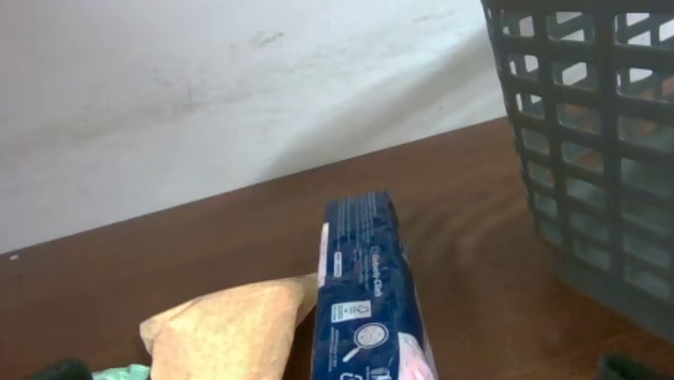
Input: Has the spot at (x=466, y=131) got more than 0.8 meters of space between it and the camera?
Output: no
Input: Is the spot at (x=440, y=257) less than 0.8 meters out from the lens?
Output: yes
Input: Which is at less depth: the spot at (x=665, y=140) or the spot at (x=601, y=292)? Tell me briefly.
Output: Closer: the spot at (x=665, y=140)
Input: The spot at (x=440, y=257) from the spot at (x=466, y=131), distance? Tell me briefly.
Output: About 0.263 meters apart.
